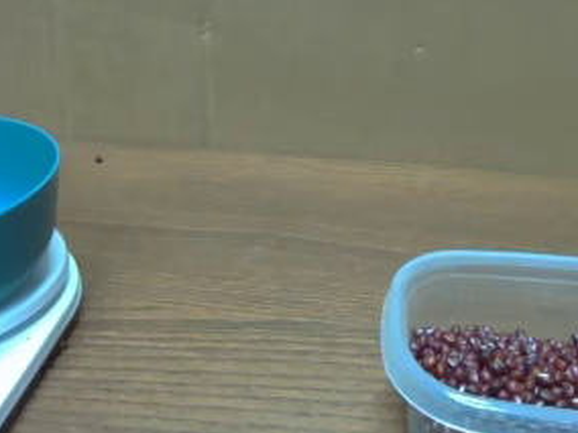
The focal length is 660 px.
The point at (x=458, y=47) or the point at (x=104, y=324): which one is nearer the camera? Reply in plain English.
The point at (x=104, y=324), it seems.
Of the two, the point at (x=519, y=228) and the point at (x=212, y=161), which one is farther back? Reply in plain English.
The point at (x=212, y=161), by depth.
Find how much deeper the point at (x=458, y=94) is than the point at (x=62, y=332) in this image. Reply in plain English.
The point at (x=458, y=94) sits 18.0 cm further back.
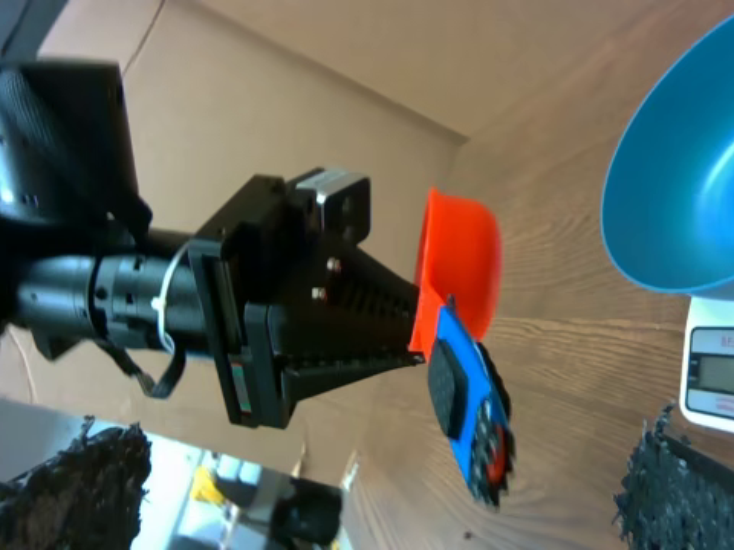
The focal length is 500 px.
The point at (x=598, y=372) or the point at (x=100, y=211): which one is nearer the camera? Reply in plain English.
The point at (x=100, y=211), it seems.
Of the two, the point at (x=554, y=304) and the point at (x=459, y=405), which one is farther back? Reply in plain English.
The point at (x=554, y=304), by depth.
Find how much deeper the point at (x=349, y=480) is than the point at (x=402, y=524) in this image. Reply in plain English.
The point at (x=349, y=480) sits 28.1 cm further back.
